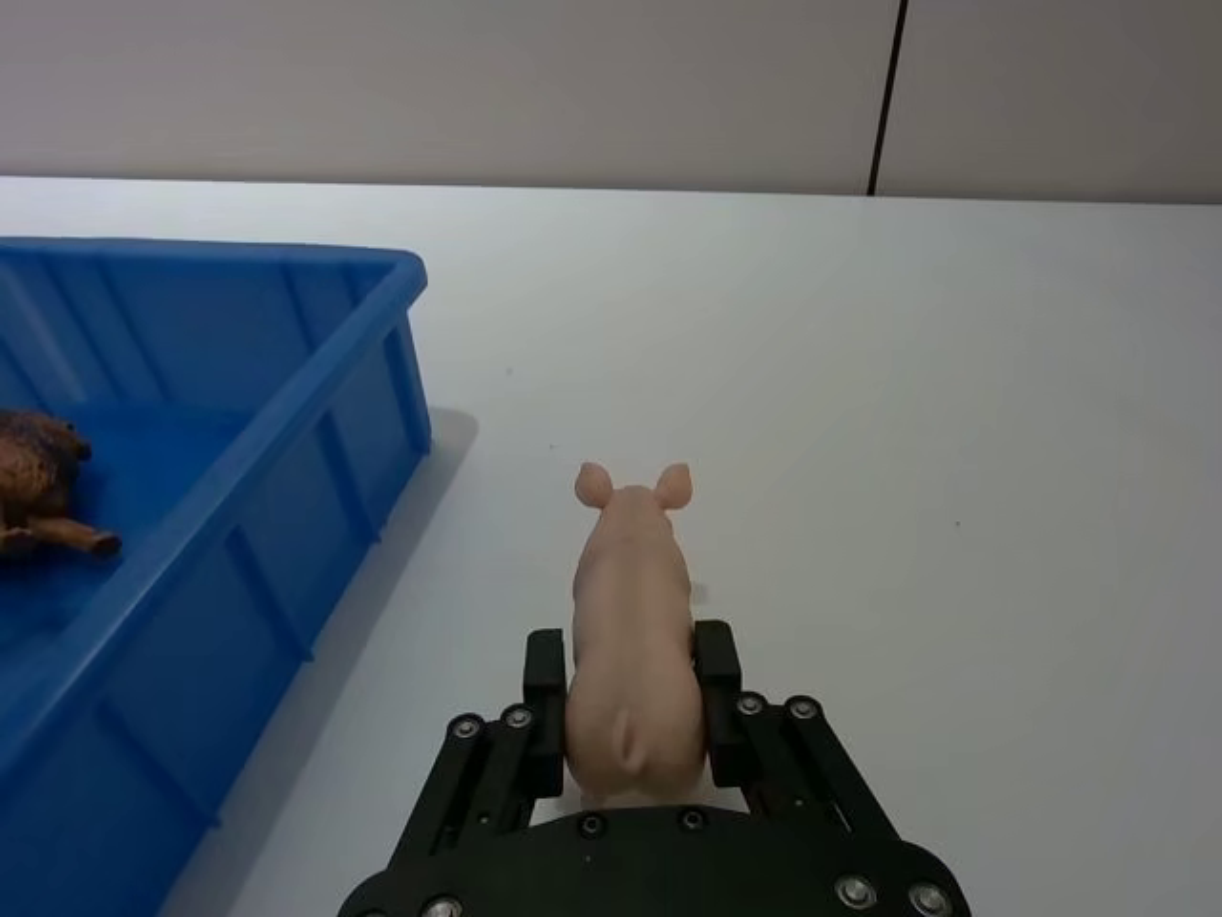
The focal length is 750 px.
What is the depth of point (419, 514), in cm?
25.6
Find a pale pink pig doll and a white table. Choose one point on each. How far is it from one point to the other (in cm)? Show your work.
Pale pink pig doll: pixel (631, 608), depth ≈ 16.2 cm
White table: pixel (955, 381), depth ≈ 30.8 cm
Gap across the image ≈ 15.2 cm
Depth gap = 30.8 − 16.2 = 14.6 cm
Total distance = √(gap across the image² + depth gap²) = √(15.2² + 14.6²) = 21.1 cm
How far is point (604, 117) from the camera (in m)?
0.47
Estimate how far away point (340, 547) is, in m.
0.22
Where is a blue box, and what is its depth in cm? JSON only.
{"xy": [212, 258], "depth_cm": 26.5}
